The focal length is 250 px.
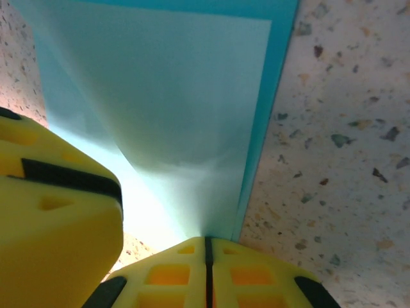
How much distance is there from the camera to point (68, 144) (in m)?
0.07

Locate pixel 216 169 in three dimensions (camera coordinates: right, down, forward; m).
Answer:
(0.003, 0.004, 0.078)

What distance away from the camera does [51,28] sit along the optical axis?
0.295ft

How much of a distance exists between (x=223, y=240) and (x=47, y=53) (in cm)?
9.6

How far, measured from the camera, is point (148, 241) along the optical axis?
0.358 ft

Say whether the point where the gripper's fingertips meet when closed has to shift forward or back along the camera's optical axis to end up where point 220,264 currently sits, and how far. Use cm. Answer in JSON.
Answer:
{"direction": "back", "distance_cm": 2.5}

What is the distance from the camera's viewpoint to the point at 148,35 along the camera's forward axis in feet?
0.24

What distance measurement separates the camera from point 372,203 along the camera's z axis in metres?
0.06

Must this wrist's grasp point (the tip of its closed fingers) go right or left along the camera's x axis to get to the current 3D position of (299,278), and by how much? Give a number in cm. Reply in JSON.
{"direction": "right", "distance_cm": 2.2}

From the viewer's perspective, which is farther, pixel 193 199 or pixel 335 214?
pixel 193 199

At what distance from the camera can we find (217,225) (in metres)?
0.09

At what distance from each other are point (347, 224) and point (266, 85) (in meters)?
0.04

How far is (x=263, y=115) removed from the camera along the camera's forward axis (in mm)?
66

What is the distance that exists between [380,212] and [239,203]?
0.122 feet

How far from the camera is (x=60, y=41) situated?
90 millimetres

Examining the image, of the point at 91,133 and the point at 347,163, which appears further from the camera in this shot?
the point at 91,133

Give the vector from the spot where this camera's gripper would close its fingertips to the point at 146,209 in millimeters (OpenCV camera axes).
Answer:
(-25, -13, 9)

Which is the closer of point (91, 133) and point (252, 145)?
point (252, 145)

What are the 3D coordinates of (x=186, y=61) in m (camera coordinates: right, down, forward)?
(-0.006, -0.027, 0.071)

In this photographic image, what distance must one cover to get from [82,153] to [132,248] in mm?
68

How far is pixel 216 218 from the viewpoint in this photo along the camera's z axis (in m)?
0.09

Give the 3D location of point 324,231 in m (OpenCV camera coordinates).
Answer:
(0.033, 0.021, 0.070)

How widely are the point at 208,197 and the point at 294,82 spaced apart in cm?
4.5

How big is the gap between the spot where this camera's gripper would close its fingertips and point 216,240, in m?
0.01
